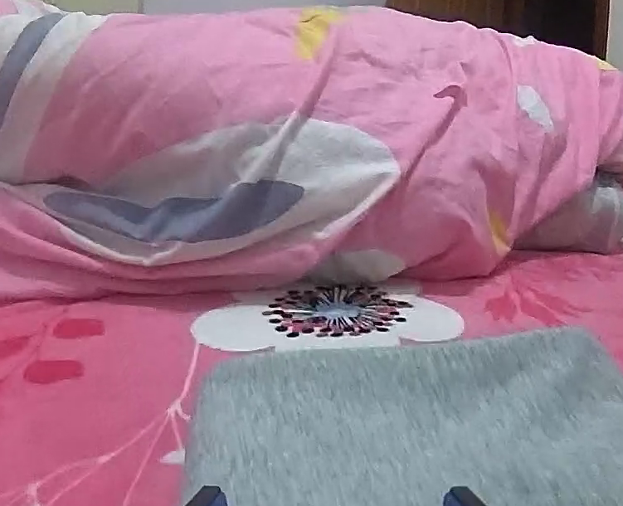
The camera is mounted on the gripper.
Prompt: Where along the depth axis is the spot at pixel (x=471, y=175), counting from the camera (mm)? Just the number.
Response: 645

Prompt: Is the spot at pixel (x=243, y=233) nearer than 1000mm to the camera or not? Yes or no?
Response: Yes

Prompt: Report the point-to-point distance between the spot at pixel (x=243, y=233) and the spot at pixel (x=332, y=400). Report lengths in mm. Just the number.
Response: 283

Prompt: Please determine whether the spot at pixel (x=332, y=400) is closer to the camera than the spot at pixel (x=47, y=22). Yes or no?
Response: Yes

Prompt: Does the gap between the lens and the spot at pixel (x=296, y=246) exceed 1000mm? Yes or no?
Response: No

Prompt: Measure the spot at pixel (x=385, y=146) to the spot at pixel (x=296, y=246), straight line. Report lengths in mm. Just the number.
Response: 132

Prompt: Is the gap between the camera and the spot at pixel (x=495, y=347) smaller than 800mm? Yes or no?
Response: Yes

